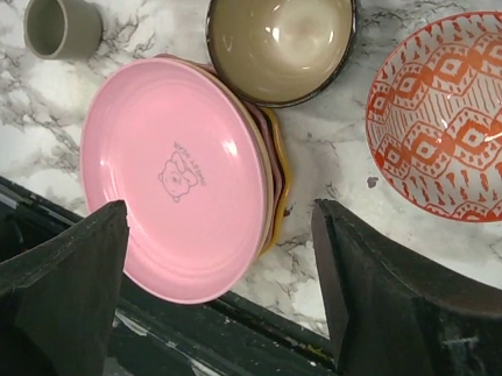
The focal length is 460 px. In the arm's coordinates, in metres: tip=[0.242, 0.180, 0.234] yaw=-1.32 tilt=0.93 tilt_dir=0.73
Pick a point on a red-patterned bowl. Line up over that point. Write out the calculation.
Red-patterned bowl: at (483, 107)
Where the gripper would land: (391, 155)
Error right in the picture ~ 0.061 m
Error up in the picture ~ 0.034 m
Picture right, in the arm's axes = (cos(yaw), sin(yaw)) = (cos(-1.32), sin(-1.32)) = (0.248, -0.969)
Picture up, in the arm's axes = (-sin(yaw), cos(yaw)) = (0.969, 0.248)
Move = error right * picture right + error up * picture up = 0.061 * (0.248, -0.969) + 0.034 * (0.969, 0.248) = (0.048, -0.051) m
New position = tip + move = (0.242, 0.180) + (0.048, -0.051) = (0.290, 0.129) m
Length of the move = sqrt(0.048**2 + (-0.051)**2) = 0.070 m
Lined up before moving (within 0.02 m)? 0.070 >= 0.02, so no
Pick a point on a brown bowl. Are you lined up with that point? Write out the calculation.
Brown bowl: at (281, 11)
Where the gripper would land: (391, 155)
Error right in the picture ~ -0.079 m
Error up in the picture ~ 0.111 m
Picture right, in the arm's axes = (cos(yaw), sin(yaw)) = (cos(-1.32), sin(-1.32)) = (0.248, -0.969)
Picture up, in the arm's axes = (-sin(yaw), cos(yaw)) = (0.969, 0.248)
Move = error right * picture right + error up * picture up = -0.079 * (0.248, -0.969) + 0.111 * (0.969, 0.248) = (0.088, 0.104) m
New position = tip + move = (0.242, 0.180) + (0.088, 0.104) = (0.330, 0.284) m
Length of the move = sqrt(0.088**2 + 0.104**2) = 0.136 m
Lined up (within 0.02 m)? 0.136 >= 0.02, so no
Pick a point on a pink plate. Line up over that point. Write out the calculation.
Pink plate: at (168, 147)
Where the gripper would land: (391, 155)
Error right in the picture ~ -0.173 m
Error up in the picture ~ 0.006 m
Picture right, in the arm's axes = (cos(yaw), sin(yaw)) = (cos(-1.32), sin(-1.32)) = (0.248, -0.969)
Picture up, in the arm's axes = (-sin(yaw), cos(yaw)) = (0.969, 0.248)
Move = error right * picture right + error up * picture up = -0.173 * (0.248, -0.969) + 0.006 * (0.969, 0.248) = (-0.037, 0.169) m
New position = tip + move = (0.242, 0.180) + (-0.037, 0.169) = (0.205, 0.349) m
Length of the move = sqrt((-0.037)**2 + 0.169**2) = 0.173 m
Lined up before moving (within 0.02 m)? 0.173 >= 0.02, so no
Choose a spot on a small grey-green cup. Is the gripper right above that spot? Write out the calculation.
Small grey-green cup: at (51, 22)
Where the gripper would land: (391, 155)
Error right in the picture ~ -0.334 m
Error up in the picture ~ 0.131 m
Picture right, in the arm's axes = (cos(yaw), sin(yaw)) = (cos(-1.32), sin(-1.32)) = (0.248, -0.969)
Picture up, in the arm's axes = (-sin(yaw), cos(yaw)) = (0.969, 0.248)
Move = error right * picture right + error up * picture up = -0.334 * (0.248, -0.969) + 0.131 * (0.969, 0.248) = (0.044, 0.356) m
New position = tip + move = (0.242, 0.180) + (0.044, 0.356) = (0.286, 0.536) m
Length of the move = sqrt(0.044**2 + 0.356**2) = 0.359 m
Lined up (within 0.02 m)? 0.359 >= 0.02, so no
